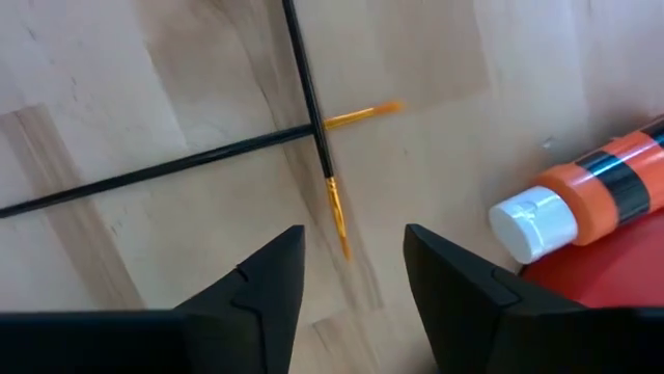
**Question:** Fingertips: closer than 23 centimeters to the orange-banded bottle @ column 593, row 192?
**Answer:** yes

